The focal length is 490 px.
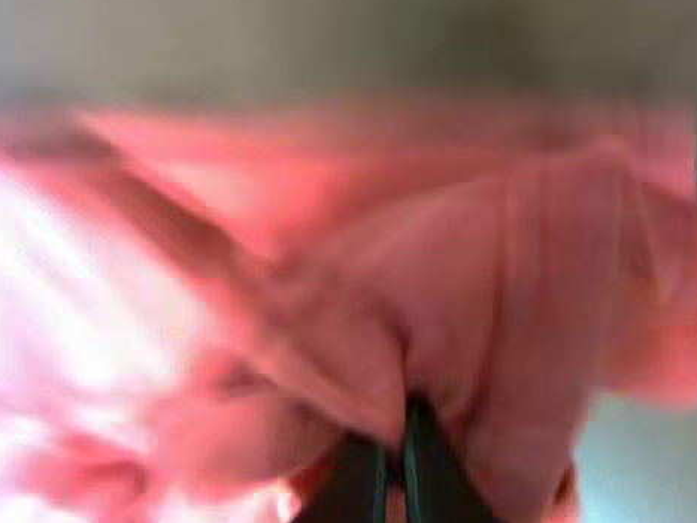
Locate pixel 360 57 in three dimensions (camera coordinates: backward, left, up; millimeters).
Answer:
(-170, -5, 72)

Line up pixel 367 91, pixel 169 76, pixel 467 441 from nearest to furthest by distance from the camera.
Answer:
pixel 467 441
pixel 367 91
pixel 169 76

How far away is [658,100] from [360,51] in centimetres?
10.0

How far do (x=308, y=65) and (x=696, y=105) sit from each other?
130 mm

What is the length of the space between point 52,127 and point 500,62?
0.580 ft

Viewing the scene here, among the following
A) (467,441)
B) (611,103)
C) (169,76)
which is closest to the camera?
(467,441)

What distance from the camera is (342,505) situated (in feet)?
0.195

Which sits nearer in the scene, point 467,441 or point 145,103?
point 467,441

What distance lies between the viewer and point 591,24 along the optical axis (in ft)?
0.488

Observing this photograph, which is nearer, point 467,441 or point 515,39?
point 467,441

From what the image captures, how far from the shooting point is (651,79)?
5.69 inches

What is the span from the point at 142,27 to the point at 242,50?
4.3 centimetres

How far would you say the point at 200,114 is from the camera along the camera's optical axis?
0.188m

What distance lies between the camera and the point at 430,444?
0.074 meters

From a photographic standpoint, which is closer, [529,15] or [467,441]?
[467,441]

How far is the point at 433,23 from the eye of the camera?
6.40 inches

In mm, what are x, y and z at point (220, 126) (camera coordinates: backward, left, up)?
(-185, 47, 50)

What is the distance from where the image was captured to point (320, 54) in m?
0.174

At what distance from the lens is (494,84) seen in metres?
0.158

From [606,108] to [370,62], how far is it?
0.081 m

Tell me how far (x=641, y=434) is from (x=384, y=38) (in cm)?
15.7

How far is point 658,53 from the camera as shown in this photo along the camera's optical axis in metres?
0.144

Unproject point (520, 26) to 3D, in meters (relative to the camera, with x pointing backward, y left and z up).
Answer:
(-0.155, -0.057, 0.078)
